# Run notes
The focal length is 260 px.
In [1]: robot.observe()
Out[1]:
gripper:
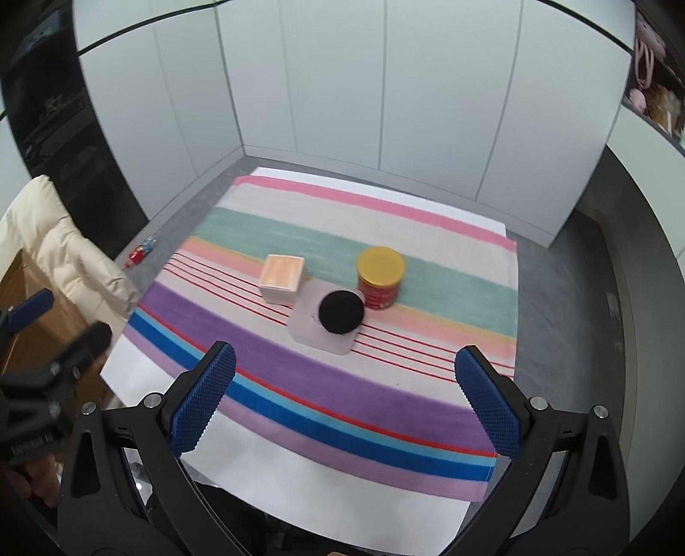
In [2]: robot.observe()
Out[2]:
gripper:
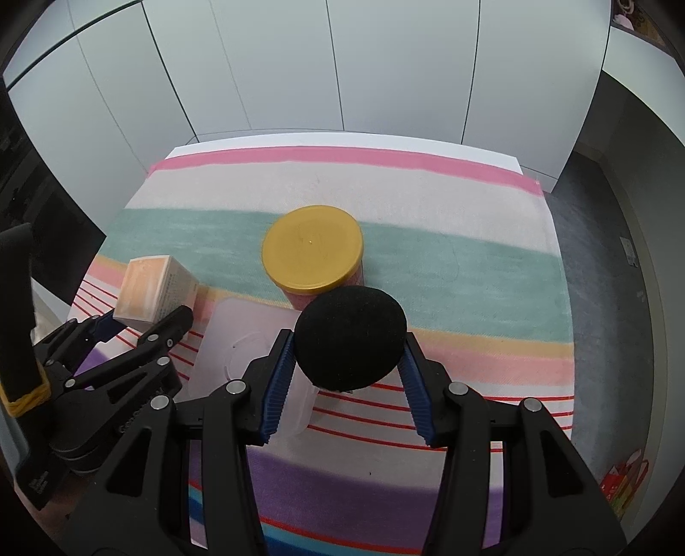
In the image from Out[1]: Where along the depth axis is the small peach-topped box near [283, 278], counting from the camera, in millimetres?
Depth: 312 mm.
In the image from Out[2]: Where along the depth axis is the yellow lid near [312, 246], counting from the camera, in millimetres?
That's 139 mm.
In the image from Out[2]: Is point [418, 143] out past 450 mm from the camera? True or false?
False.
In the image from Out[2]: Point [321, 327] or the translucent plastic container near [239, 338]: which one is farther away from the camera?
That's the translucent plastic container near [239, 338].
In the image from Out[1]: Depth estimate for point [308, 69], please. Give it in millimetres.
Around 896 mm.
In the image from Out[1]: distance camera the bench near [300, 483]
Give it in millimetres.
It's roughly 208 mm from the lens.
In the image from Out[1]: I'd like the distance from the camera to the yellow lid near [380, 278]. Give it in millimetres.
Its depth is about 293 mm.
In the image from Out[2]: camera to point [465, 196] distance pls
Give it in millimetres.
That's 229 mm.
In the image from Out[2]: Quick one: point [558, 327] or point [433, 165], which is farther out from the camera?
Point [433, 165] sits farther back.
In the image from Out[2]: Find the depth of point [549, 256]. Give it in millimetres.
Maybe 186 mm.
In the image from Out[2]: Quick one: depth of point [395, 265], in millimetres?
About 198 mm from the camera.
